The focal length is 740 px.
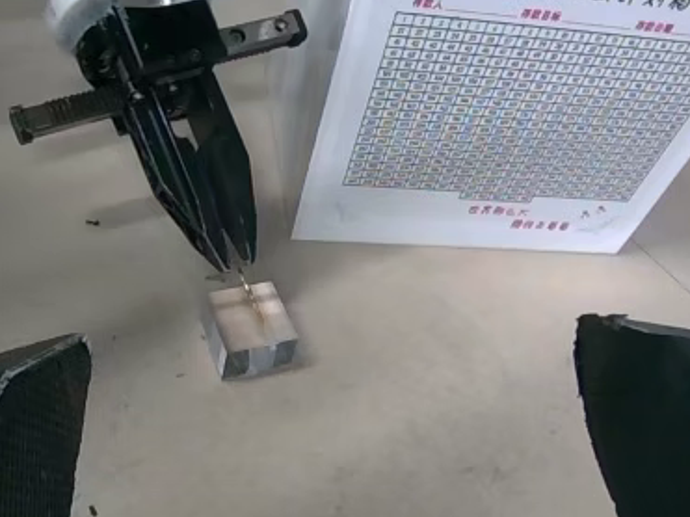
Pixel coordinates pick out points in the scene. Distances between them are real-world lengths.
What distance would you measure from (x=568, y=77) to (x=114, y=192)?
0.193 m

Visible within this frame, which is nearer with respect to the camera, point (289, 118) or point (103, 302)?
point (103, 302)

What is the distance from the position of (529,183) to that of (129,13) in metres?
0.180

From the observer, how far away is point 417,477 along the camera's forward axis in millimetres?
270

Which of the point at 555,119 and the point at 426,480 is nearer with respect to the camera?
the point at 426,480

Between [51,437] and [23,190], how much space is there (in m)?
0.258

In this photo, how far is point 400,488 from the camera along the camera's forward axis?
10.42 inches

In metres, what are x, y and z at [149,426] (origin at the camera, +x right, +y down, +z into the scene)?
(-0.070, 0.060, 0.253)

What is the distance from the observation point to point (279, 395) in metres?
0.277

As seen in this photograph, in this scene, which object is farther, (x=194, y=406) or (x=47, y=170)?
(x=47, y=170)

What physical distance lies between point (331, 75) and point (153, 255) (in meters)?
0.103

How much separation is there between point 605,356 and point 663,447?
0.052 feet

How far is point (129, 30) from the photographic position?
0.261 m

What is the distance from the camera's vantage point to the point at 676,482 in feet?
0.262

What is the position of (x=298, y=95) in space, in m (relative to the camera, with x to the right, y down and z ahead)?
(-0.022, -0.073, 0.338)

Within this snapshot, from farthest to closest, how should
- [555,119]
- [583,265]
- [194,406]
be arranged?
[583,265] > [555,119] > [194,406]

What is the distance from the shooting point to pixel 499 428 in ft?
0.971

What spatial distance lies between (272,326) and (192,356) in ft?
0.109

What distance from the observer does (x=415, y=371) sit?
0.305 m

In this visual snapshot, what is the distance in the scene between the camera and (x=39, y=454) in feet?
0.252

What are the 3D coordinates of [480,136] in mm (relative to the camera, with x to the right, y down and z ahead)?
(54, -49, 314)

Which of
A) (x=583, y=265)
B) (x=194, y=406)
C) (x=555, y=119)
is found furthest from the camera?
(x=583, y=265)

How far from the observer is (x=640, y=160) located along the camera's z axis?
13.06 inches
